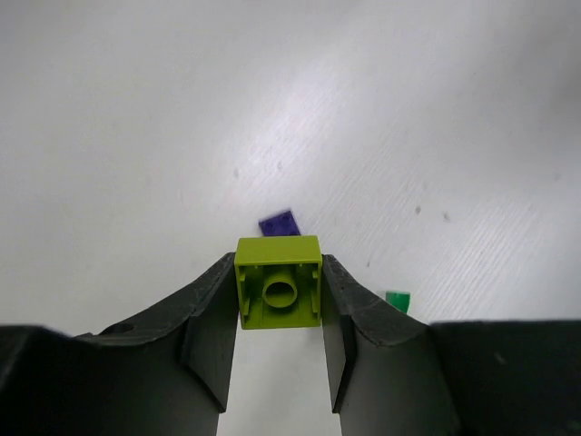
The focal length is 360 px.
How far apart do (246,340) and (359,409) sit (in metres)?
0.248

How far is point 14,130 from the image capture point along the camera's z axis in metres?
0.335

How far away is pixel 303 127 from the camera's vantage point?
1.122 feet

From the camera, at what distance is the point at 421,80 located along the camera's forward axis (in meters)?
0.353

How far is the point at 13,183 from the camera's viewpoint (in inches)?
12.84

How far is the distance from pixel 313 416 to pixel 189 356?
26.1 cm

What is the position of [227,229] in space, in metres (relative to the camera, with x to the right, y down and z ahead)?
(-0.060, 0.006, 0.323)

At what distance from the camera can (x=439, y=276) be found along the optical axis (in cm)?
32.0

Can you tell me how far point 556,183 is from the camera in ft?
1.108

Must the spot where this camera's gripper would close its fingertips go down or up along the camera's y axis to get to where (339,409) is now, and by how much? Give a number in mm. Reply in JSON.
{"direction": "down", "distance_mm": 34}

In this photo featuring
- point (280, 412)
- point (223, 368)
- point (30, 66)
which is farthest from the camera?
point (30, 66)

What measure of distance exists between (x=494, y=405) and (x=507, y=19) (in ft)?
1.503

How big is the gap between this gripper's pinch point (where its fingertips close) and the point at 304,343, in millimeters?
181

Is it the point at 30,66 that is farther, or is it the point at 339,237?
the point at 30,66

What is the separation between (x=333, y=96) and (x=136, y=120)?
0.630ft

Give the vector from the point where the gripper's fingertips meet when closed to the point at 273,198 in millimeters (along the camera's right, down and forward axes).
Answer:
(-12, -39, 180)

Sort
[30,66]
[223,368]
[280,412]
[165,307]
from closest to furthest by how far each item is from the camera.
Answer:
[165,307] < [223,368] < [280,412] < [30,66]

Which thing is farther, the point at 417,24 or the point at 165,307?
the point at 417,24

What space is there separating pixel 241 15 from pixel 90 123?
185 millimetres

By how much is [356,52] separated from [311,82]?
57mm

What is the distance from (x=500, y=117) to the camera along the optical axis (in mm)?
348

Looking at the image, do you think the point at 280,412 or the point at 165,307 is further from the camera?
the point at 280,412

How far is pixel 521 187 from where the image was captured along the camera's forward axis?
33.6cm

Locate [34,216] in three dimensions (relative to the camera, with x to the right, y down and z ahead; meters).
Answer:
(-0.237, -0.006, 0.321)

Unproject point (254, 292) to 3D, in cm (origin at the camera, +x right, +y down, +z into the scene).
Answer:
(-1.6, 2.8, 14.4)

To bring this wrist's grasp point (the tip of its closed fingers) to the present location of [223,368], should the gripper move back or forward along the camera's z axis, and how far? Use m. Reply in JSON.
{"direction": "back", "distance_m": 0.036}

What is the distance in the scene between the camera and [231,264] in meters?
0.129
